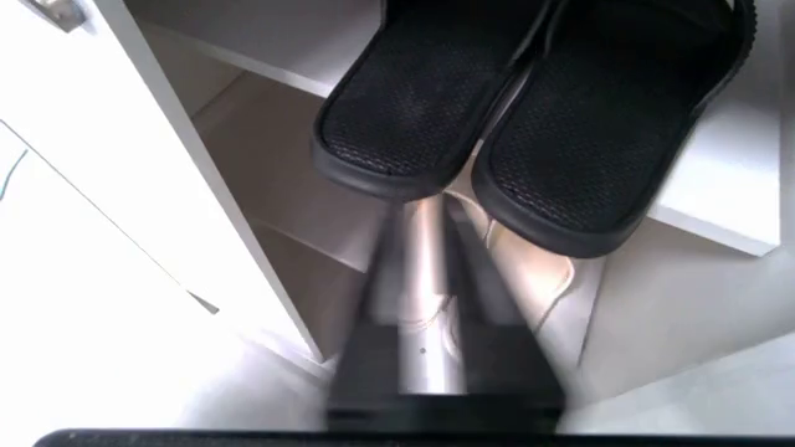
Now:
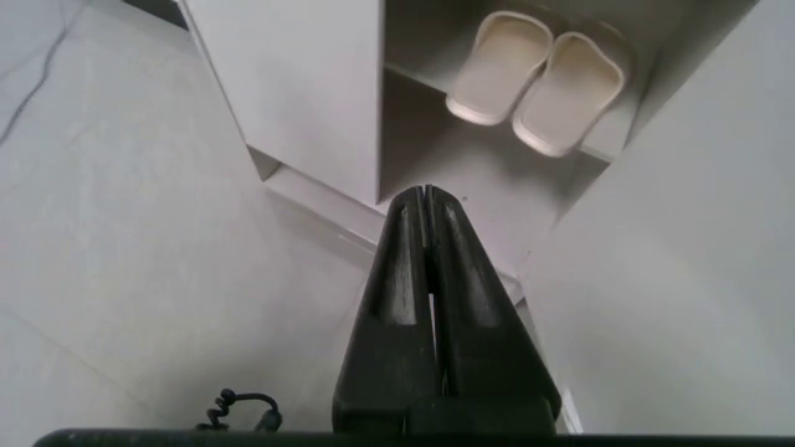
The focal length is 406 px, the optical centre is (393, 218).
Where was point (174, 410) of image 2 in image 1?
out of view
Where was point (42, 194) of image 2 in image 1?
out of view
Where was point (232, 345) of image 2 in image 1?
out of view
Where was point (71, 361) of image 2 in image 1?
out of view
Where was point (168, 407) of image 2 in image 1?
out of view
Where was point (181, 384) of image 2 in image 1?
out of view
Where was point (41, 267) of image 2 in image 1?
out of view
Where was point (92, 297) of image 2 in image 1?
out of view
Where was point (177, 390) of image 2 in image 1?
out of view
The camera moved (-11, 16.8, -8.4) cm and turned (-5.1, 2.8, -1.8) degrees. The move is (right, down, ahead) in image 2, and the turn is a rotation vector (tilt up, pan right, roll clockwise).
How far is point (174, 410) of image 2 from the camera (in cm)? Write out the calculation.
Same point in image 1: out of view, so can't triangulate
Depth by eye ≈ 71.2 cm
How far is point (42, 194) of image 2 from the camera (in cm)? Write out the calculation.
Same point in image 1: out of view, so can't triangulate
Depth by eye ≈ 89.7 cm
